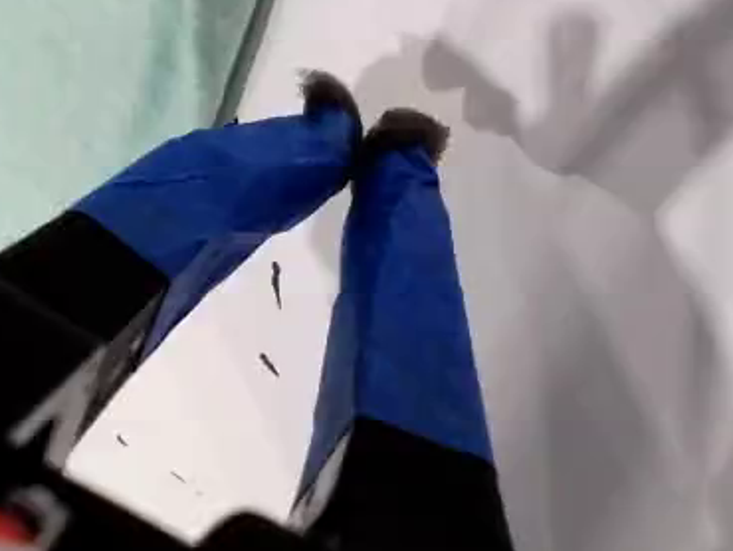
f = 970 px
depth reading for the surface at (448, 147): 0.168 m
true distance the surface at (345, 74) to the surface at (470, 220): 0.035 m
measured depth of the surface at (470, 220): 0.172 m
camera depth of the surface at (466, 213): 0.172 m
